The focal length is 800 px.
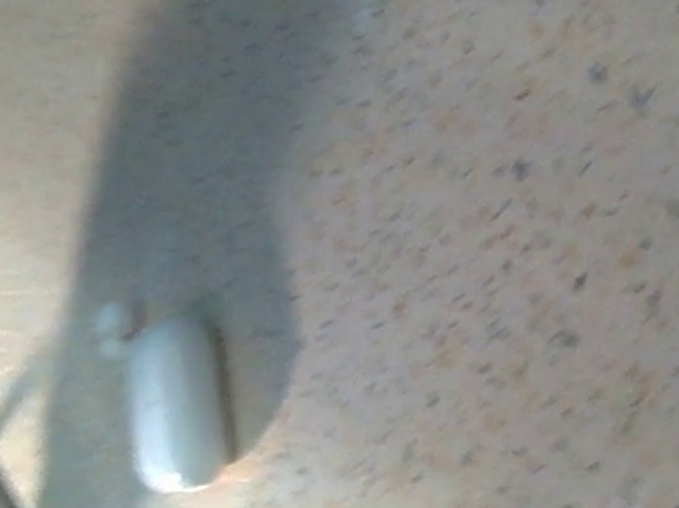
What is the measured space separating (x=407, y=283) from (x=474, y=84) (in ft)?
0.171

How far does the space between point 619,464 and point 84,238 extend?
0.295m

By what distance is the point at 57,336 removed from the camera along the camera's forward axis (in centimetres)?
41.4

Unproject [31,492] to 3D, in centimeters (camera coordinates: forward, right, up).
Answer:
(45.0, -16.8, -13.2)

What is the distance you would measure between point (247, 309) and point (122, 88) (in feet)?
0.442

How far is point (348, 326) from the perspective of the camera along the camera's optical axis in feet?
0.728

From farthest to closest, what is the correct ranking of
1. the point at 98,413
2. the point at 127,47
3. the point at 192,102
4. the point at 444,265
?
the point at 98,413 → the point at 127,47 → the point at 192,102 → the point at 444,265

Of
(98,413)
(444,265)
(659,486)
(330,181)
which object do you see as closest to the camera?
(659,486)

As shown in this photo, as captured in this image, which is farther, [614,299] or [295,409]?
[295,409]

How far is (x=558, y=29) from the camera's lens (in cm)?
16.6

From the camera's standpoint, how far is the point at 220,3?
283mm

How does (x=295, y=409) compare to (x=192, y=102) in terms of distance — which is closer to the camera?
(x=295, y=409)

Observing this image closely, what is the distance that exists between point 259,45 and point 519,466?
0.159 metres

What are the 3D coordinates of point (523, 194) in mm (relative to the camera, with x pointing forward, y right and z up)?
(172, 40, 13)

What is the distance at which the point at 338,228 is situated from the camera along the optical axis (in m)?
0.226

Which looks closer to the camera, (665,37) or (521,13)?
(665,37)

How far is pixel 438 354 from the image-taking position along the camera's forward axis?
0.193 m

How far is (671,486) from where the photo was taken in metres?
0.141

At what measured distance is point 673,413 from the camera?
142mm

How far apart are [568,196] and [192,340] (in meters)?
0.151

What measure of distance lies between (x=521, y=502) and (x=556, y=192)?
0.069m

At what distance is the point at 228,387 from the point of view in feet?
0.901

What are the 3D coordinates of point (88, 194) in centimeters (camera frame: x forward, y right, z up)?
(38.1, -11.4, 2.7)
